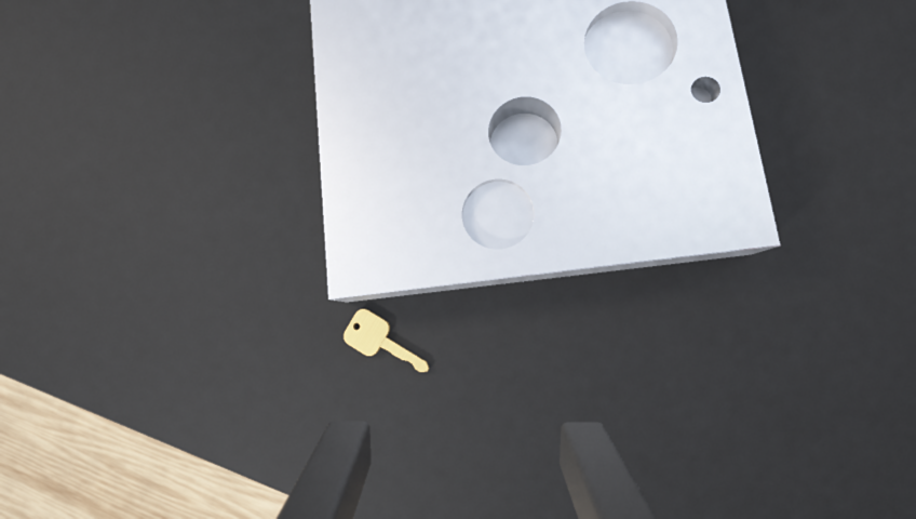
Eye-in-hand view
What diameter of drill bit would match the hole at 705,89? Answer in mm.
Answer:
14
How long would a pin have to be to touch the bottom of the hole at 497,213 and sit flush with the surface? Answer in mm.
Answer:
4
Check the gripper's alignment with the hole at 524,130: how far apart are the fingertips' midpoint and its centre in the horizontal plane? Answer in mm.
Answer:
133
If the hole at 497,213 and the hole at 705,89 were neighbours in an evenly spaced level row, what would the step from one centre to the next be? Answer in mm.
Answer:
118
